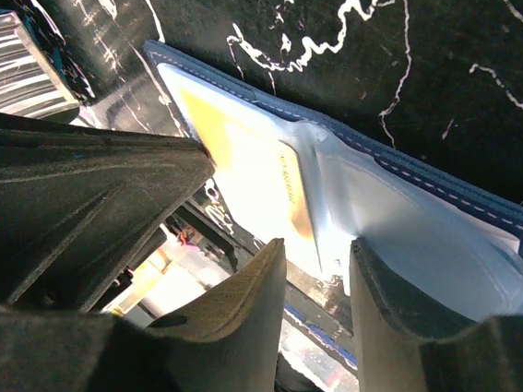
How far to go forward till I'm level with the card seen at [243, 164], in centimetres? Leave out the unit. Answer: 2.2
Must the end effector translate rightward to align with the card seen at [243, 164]? Answer: No.
